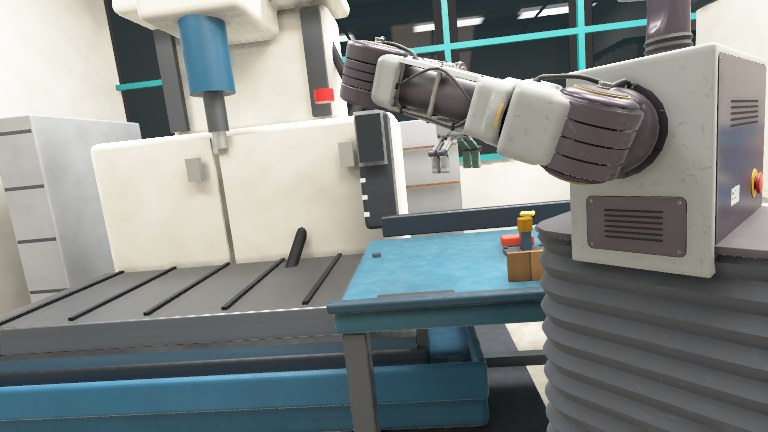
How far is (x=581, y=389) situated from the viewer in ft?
2.371

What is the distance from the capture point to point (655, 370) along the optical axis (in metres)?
0.621

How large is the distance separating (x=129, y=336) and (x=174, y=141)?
1309 millimetres

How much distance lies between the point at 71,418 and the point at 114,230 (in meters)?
1.314

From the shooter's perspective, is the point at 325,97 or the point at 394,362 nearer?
the point at 394,362

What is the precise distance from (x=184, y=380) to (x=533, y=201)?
4.770 metres

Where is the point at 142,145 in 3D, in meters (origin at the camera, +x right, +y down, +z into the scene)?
(-1.540, -0.449, 2.661)

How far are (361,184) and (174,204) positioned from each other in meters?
1.247

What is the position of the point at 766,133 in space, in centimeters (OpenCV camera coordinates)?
(322.3, -69.5, 351.7)

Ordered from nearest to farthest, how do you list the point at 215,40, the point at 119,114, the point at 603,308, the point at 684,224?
the point at 684,224, the point at 603,308, the point at 215,40, the point at 119,114

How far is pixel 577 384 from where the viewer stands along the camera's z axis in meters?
0.729

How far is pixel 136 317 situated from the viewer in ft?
6.015

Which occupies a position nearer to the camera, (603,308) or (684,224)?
(684,224)

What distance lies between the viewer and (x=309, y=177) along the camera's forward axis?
8.258 feet

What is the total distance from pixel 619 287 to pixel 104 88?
640.2 centimetres

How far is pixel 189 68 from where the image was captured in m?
2.342

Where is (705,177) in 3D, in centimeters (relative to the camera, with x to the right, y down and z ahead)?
(40.3, -4.8, 52.3)

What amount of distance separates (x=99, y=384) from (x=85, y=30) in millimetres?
5259

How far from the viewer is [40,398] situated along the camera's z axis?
162.6cm

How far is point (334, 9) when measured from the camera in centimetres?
299.5

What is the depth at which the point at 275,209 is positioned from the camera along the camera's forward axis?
8.419ft

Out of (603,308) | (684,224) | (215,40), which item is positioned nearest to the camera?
(684,224)
